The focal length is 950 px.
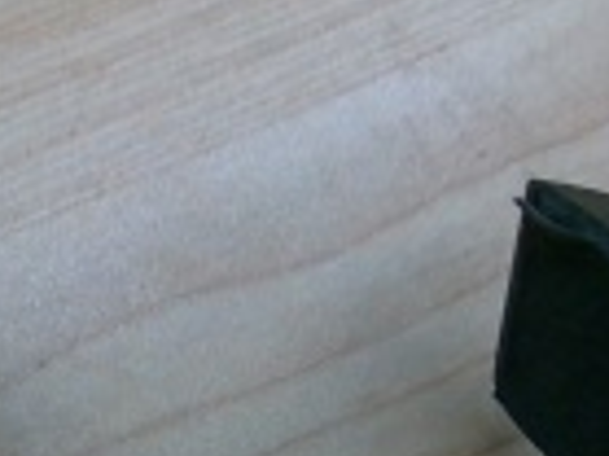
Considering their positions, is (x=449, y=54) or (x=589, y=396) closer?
(x=589, y=396)

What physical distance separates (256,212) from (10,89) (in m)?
0.037

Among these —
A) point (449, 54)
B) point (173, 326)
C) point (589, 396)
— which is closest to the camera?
point (589, 396)

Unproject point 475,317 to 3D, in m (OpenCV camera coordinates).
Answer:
(0.019, 0.011, 0.116)

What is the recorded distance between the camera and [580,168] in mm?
128

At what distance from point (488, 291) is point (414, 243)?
1.0 cm

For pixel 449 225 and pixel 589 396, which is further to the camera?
pixel 449 225

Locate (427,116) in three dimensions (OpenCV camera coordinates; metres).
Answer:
(0.015, -0.014, 0.129)

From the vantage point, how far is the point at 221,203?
11.9cm

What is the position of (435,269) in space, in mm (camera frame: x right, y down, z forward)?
(15, 5, 119)

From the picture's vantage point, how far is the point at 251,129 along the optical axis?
125 millimetres

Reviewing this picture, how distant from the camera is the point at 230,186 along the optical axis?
0.120m

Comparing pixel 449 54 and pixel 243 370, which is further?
pixel 449 54

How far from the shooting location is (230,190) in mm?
120

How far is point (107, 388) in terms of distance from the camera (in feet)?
0.347

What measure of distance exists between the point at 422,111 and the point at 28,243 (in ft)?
0.176

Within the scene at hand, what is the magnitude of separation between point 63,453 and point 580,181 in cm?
7.2

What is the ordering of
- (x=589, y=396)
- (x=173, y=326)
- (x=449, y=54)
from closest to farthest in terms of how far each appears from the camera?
(x=589, y=396), (x=173, y=326), (x=449, y=54)

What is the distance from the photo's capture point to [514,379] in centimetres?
10.6

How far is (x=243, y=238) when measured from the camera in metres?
0.117

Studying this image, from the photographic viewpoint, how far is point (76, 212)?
0.116m

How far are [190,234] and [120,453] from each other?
2.9 centimetres
